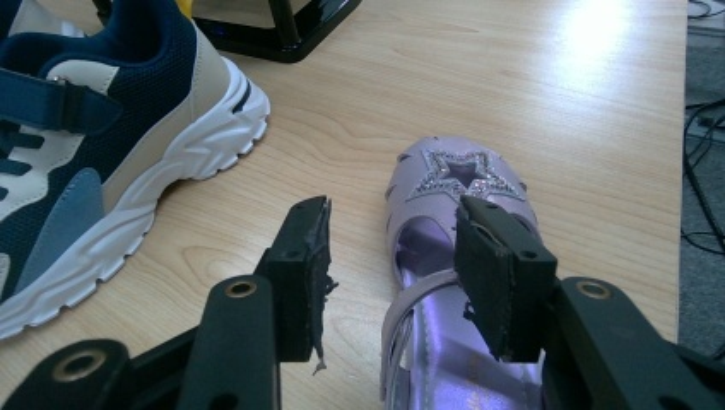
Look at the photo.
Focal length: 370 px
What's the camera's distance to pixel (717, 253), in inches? 32.2 in
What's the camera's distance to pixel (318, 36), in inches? 13.1 in
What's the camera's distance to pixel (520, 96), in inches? 10.4 in
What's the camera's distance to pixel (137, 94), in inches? 7.3 in
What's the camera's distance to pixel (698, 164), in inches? 37.9 in
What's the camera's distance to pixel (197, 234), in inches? 8.5 in
